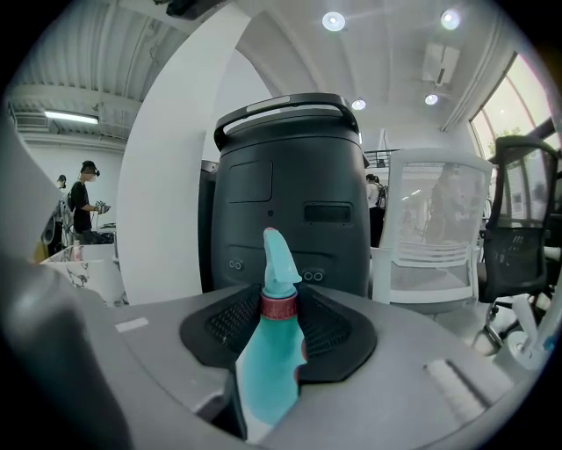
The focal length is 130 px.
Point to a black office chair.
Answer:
[518,220]

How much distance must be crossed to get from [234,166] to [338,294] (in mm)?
432

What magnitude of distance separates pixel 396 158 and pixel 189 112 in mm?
678

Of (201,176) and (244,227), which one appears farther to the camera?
(201,176)

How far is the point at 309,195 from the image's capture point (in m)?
0.33

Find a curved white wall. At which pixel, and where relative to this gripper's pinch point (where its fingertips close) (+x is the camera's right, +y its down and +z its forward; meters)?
(167, 202), offset (-0.322, -0.102, 0.203)

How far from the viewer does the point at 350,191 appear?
0.31 metres

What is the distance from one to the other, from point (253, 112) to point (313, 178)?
0.836 feet

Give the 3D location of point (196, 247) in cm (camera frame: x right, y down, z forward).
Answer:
(-28.2, 9.2, 38.9)

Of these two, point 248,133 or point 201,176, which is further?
point 201,176

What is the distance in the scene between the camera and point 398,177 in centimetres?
30.7

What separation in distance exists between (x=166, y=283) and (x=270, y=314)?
0.41 meters

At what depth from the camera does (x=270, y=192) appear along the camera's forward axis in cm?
35.2

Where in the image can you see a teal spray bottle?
(270, 368)

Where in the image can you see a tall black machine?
[290, 194]

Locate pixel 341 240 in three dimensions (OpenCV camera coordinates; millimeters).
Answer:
(149, 52, 310)

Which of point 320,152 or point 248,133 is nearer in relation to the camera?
point 320,152

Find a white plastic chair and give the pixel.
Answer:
(430, 229)

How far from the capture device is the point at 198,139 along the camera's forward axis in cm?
37.2

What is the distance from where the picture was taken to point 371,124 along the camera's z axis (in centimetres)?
403.8

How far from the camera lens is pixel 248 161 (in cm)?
37.8

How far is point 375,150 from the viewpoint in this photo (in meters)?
4.49
